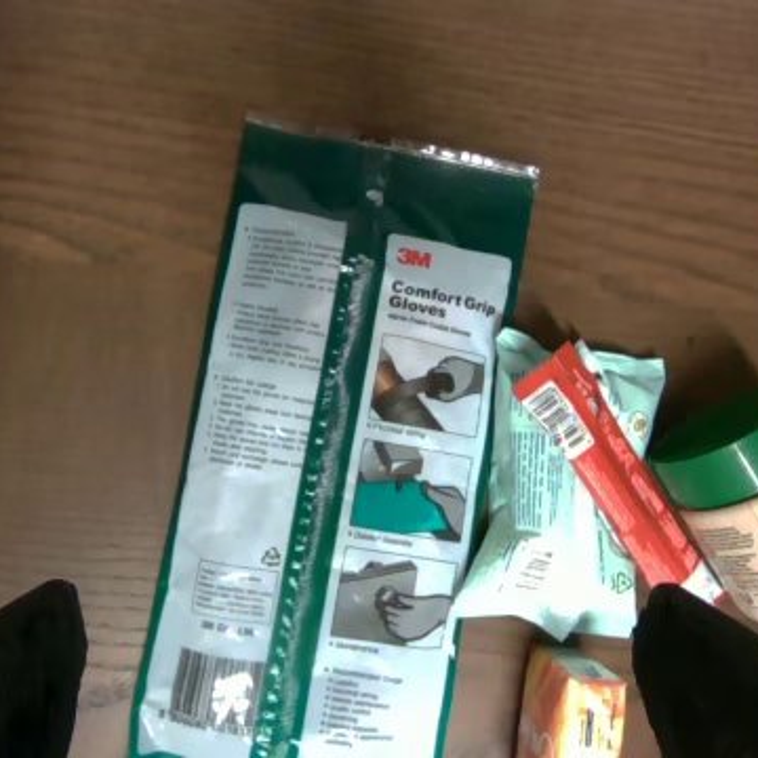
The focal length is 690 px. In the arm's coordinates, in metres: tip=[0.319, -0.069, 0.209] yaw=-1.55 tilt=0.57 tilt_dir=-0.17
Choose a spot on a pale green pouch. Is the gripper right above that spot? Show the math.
Pale green pouch: at (552, 569)
Spot straight below the gripper: (296, 508)
Offset right in the image ≈ 0.107 m
Offset up in the image ≈ -0.024 m
Image right, in the arm's axes = (cos(yaw), sin(yaw)) = (cos(-1.55), sin(-1.55)) = (0.021, -1.000)
Image up, in the arm's axes = (-sin(yaw), cos(yaw)) = (1.000, 0.021)
Move = offset right × image right + offset up × image up = 0.107 × (0.021, -1.000) + (-0.024) × (1.000, 0.021) = (-0.022, -0.108) m
New position = tip + move = (0.319, -0.069) + (-0.022, -0.108) = (0.297, -0.177) m
Distance to move = √((-0.022)² + (-0.108)²) = 0.110 m
Lined up (within 0.02 m)? 0.110 ≥ 0.02, so no
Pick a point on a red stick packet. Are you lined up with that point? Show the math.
Red stick packet: at (556, 390)
Spot straight below the gripper: (296, 508)
Offset right in the image ≈ 0.107 m
Offset up in the image ≈ 0.051 m
Image right, in the arm's axes = (cos(yaw), sin(yaw)) = (cos(-1.55), sin(-1.55)) = (0.021, -1.000)
Image up, in the arm's axes = (-sin(yaw), cos(yaw)) = (1.000, 0.021)
Move = offset right × image right + offset up × image up = 0.107 × (0.021, -1.000) + 0.051 × (1.000, 0.021) = (0.053, -0.106) m
New position = tip + move = (0.319, -0.069) + (0.053, -0.106) = (0.372, -0.175) m
Distance to move = √(0.053² + (-0.106)²) = 0.119 m
Lined up (within 0.02 m)? 0.119 ≥ 0.02, so no
